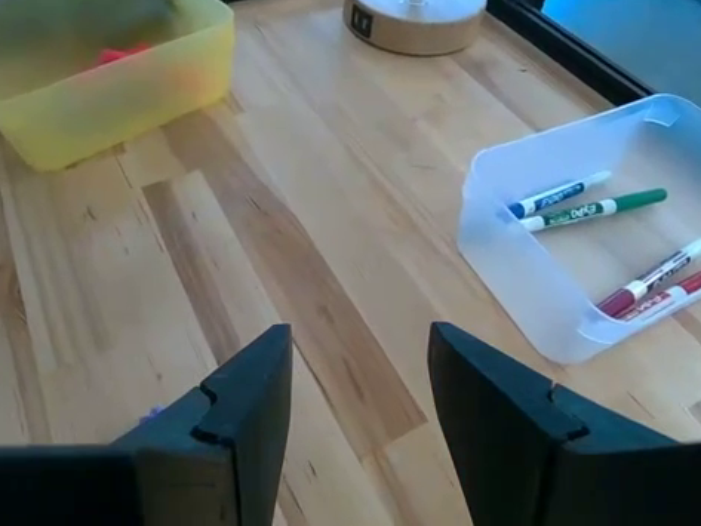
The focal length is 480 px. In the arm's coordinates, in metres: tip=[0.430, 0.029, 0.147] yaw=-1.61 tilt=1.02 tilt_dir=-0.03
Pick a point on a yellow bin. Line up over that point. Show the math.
Yellow bin: at (22, 42)
Where the gripper would land: (347, 492)
Error right in the picture ≈ -0.254 m
Error up in the picture ≈ 0.318 m
Picture right, in the arm's axes = (cos(yaw), sin(yaw)) = (cos(-1.61), sin(-1.61)) = (-0.039, -0.999)
Picture up, in the arm's axes = (-sin(yaw), cos(yaw)) = (0.999, -0.039)
Move = error right × picture right + error up × picture up = -0.254 × (-0.039, -0.999) + 0.318 × (0.999, -0.039) = (0.328, 0.241) m
Target = tip + move = (0.430, 0.029) + (0.328, 0.241) = (0.758, 0.270) m
Length of the move = √(0.328² + 0.241²) = 0.407 m
Already lined up (within 0.02 m)? 0.407 ≥ 0.02, so no
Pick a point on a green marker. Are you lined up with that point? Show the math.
Green marker: at (618, 205)
Where the gripper would land: (347, 492)
Error right in the picture ≈ 0.199 m
Error up in the picture ≈ 0.186 m
Picture right, in the arm's axes = (cos(yaw), sin(yaw)) = (cos(-1.61), sin(-1.61)) = (-0.039, -0.999)
Picture up, in the arm's axes = (-sin(yaw), cos(yaw)) = (0.999, -0.039)
Move = error right × picture right + error up × picture up = 0.199 × (-0.039, -0.999) + 0.186 × (0.999, -0.039) = (0.178, -0.206) m
Target = tip + move = (0.430, 0.029) + (0.178, -0.206) = (0.608, -0.177) m
Length of the move = √(0.178² + (-0.206)²) = 0.272 m
Lined up (within 0.02 m)? 0.272 ≥ 0.02, so no
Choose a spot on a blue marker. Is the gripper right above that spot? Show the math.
Blue marker: at (569, 190)
Where the gripper would land: (347, 492)
Error right in the picture ≈ 0.166 m
Error up in the picture ≈ 0.198 m
Picture right, in the arm's axes = (cos(yaw), sin(yaw)) = (cos(-1.61), sin(-1.61)) = (-0.039, -0.999)
Picture up, in the arm's axes = (-sin(yaw), cos(yaw)) = (0.999, -0.039)
Move = error right × picture right + error up × picture up = 0.166 × (-0.039, -0.999) + 0.198 × (0.999, -0.039) = (0.191, -0.174) m
Target = tip + move = (0.430, 0.029) + (0.191, -0.174) = (0.621, -0.145) m
Length of the move = √(0.191² + (-0.174)²) = 0.258 m
Lined up (within 0.02 m)? 0.258 ≥ 0.02, so no
